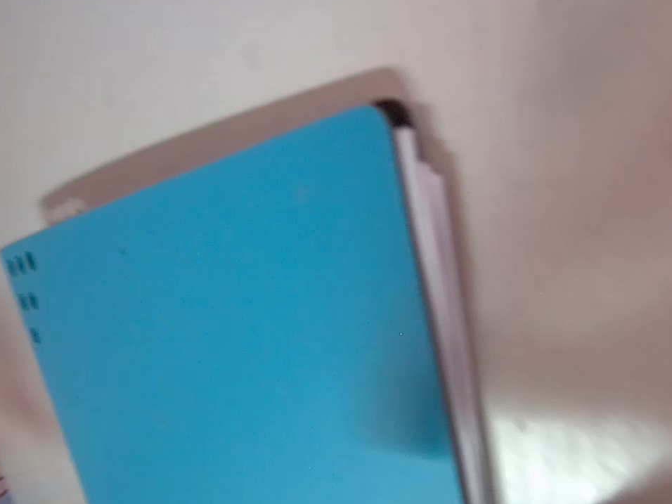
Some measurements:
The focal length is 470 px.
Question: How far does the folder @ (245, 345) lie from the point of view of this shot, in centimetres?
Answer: 13.6cm

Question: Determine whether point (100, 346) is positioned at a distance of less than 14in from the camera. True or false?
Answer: True

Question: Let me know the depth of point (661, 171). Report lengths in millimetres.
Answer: 61mm

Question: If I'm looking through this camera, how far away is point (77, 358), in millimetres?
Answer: 222mm

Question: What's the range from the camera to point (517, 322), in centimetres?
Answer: 8.4cm

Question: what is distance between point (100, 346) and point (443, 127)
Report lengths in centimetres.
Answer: 16.7cm

